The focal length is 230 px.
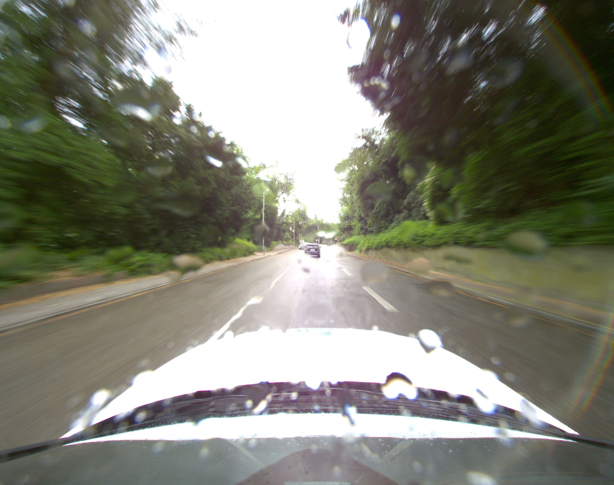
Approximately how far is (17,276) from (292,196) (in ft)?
188

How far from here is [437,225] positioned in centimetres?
1275

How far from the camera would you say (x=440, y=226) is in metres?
11.8

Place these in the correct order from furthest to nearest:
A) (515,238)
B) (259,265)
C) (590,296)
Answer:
(259,265)
(515,238)
(590,296)

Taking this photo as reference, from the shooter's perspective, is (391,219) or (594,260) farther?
(391,219)

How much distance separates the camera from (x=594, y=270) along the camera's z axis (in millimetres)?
5057

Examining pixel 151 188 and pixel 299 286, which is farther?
pixel 151 188

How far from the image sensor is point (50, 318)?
521cm

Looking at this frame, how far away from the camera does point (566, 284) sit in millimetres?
5574

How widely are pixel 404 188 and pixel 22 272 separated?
23.7 m

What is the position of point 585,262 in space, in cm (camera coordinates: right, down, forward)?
(624, 48, 524)

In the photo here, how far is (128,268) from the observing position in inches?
404

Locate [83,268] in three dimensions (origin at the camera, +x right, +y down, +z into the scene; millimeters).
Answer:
(-8333, 988, 8398)

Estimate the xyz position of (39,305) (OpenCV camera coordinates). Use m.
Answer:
(-7.22, 1.69, 6.11)

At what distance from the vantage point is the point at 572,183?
221 inches

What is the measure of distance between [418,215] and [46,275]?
1899 centimetres

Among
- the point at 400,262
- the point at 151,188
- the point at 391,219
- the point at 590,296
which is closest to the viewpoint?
the point at 590,296

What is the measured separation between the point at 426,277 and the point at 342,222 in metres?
41.5

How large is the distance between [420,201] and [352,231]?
103 feet

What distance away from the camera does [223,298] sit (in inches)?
269

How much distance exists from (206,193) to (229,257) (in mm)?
9023

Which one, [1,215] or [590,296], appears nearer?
[590,296]

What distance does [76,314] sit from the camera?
18.3 feet
